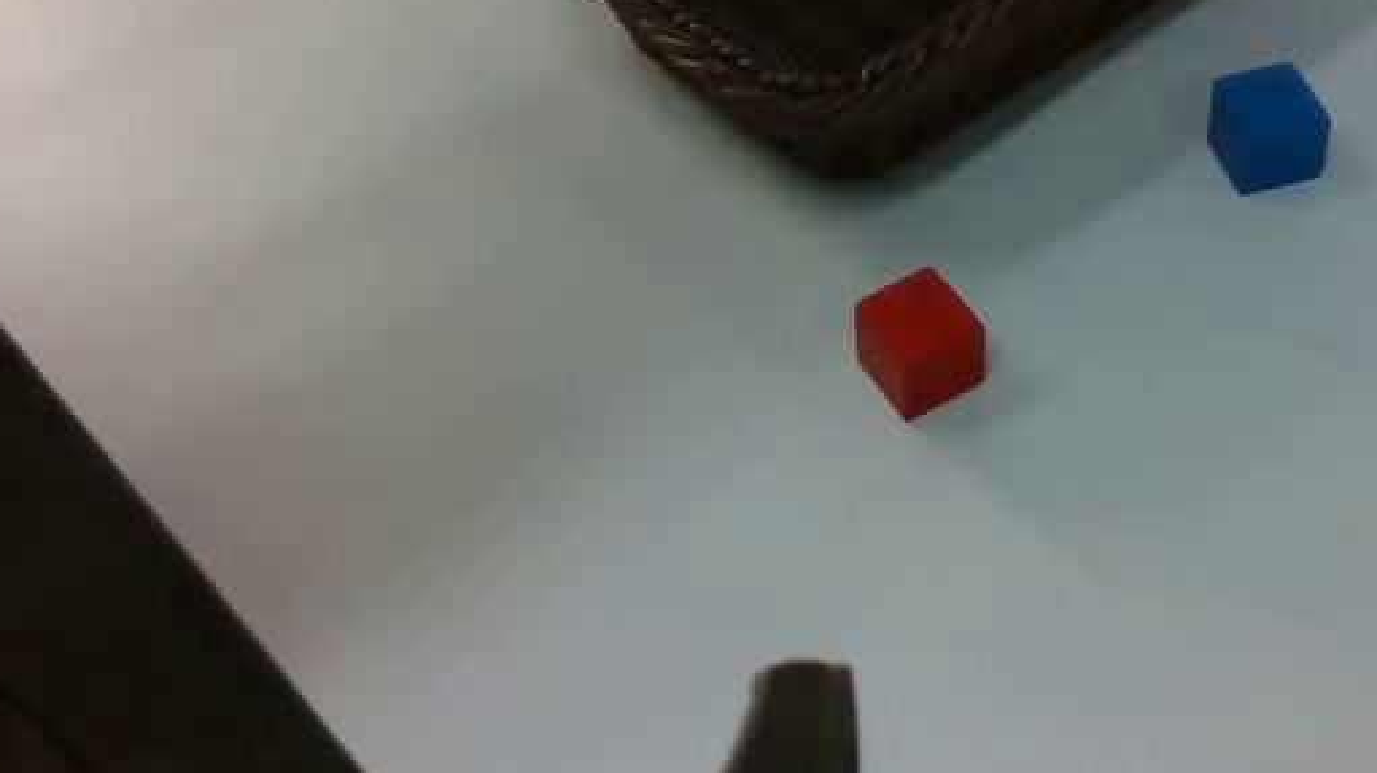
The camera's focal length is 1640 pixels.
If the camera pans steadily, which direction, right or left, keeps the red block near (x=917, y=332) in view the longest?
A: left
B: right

B

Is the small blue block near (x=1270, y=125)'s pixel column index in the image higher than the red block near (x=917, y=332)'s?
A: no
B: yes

B

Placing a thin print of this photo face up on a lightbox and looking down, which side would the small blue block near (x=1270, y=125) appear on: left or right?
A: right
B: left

A

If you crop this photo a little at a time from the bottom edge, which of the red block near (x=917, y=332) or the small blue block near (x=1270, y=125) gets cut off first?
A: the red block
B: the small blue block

A

